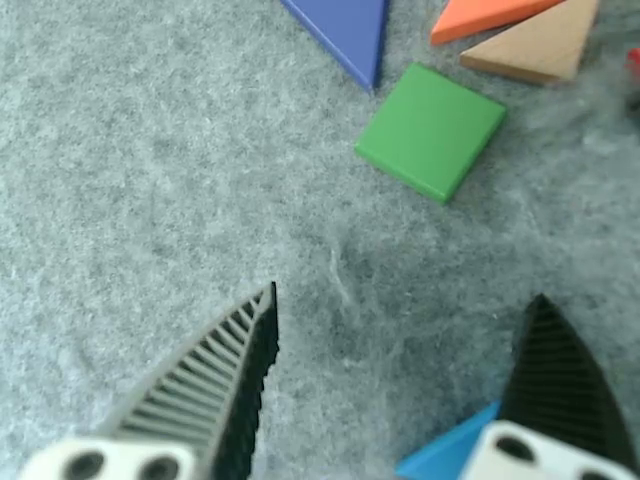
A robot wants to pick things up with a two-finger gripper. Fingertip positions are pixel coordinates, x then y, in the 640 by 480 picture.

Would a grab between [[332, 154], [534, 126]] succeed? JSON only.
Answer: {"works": true}

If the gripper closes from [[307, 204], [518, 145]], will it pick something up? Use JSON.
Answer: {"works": false, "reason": "slips"}

